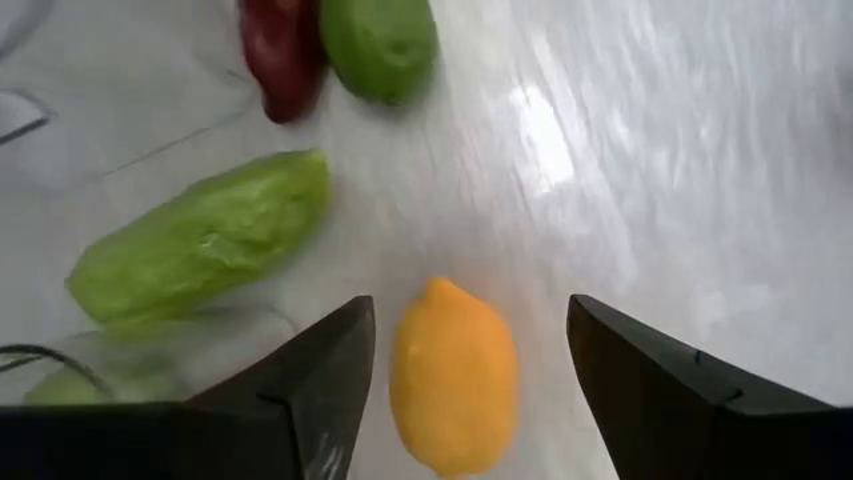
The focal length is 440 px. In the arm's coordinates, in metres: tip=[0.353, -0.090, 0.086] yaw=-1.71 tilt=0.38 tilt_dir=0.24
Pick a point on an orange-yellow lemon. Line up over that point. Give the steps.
Orange-yellow lemon: at (453, 376)
Where the gripper would land: (485, 282)
Offset right in the image ≈ -0.008 m
Offset up in the image ≈ -0.026 m
Image right, in the arm's axes = (cos(yaw), sin(yaw)) = (cos(-1.71), sin(-1.71)) = (-0.139, -0.990)
Image up, in the arm's axes = (-sin(yaw), cos(yaw)) = (0.990, -0.139)
Move = offset right * image right + offset up * image up = -0.008 * (-0.139, -0.990) + (-0.026) * (0.990, -0.139) = (-0.025, 0.012) m
New position = tip + move = (0.353, -0.090) + (-0.025, 0.012) = (0.328, -0.078) m
Length of the move = sqrt((-0.025)^2 + 0.012^2) = 0.028 m
Lined up already (within 0.02 m)? 0.028 >= 0.02, so no
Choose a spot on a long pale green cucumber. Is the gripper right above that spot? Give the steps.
Long pale green cucumber: at (200, 240)
Where the gripper would land: (485, 282)
Offset right in the image ≈ -0.109 m
Offset up in the image ≈ 0.019 m
Image right, in the arm's axes = (cos(yaw), sin(yaw)) = (cos(-1.71), sin(-1.71)) = (-0.139, -0.990)
Image up, in the arm's axes = (-sin(yaw), cos(yaw)) = (0.990, -0.139)
Move = offset right * image right + offset up * image up = -0.109 * (-0.139, -0.990) + 0.019 * (0.990, -0.139) = (0.034, 0.105) m
New position = tip + move = (0.353, -0.090) + (0.034, 0.105) = (0.387, 0.015) m
Length of the move = sqrt(0.034^2 + 0.105^2) = 0.110 m
Lined up (within 0.02 m)? 0.110 >= 0.02, so no
